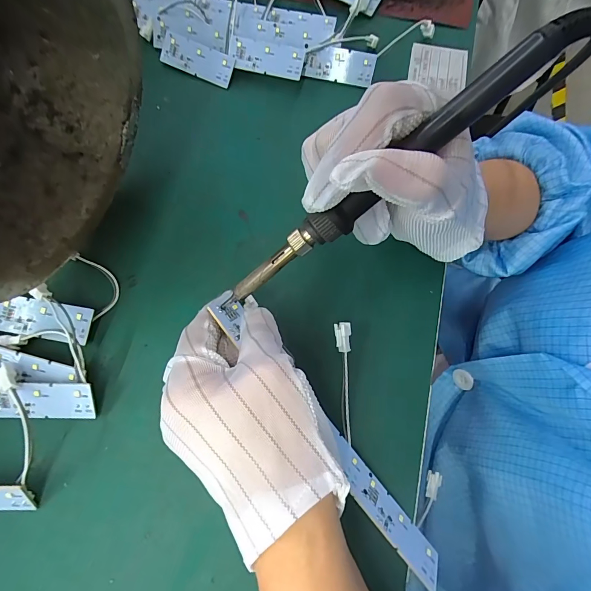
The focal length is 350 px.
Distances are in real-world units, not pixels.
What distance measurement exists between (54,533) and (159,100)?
0.322m

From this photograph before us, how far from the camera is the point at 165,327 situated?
0.795ft

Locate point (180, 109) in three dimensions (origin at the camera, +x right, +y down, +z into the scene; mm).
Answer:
(-98, -159, 299)

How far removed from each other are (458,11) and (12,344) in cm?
47.4

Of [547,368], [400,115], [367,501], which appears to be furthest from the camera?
[547,368]

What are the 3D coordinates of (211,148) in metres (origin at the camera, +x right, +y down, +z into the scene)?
(-0.069, -0.120, 0.287)

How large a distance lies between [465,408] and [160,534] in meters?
0.248

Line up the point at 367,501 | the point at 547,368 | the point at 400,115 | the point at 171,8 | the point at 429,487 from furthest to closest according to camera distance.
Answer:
the point at 171,8, the point at 429,487, the point at 547,368, the point at 367,501, the point at 400,115

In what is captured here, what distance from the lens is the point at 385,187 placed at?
14.7 cm

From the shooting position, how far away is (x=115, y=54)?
0.682 feet

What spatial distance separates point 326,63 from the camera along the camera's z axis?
0.299 m

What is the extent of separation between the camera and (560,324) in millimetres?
214

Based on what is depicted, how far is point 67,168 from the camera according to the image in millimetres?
241

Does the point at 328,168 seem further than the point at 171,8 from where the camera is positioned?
No

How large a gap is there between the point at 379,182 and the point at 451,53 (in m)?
0.269

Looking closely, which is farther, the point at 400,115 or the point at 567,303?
the point at 567,303

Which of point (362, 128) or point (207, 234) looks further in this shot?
point (207, 234)

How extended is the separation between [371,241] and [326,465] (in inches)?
4.67

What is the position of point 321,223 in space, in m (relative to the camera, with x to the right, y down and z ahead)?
(0.012, -0.034, 0.167)

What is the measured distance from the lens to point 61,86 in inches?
8.56

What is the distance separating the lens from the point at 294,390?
0.155 m

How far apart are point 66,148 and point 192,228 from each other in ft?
0.315

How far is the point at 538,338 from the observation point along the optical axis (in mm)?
228
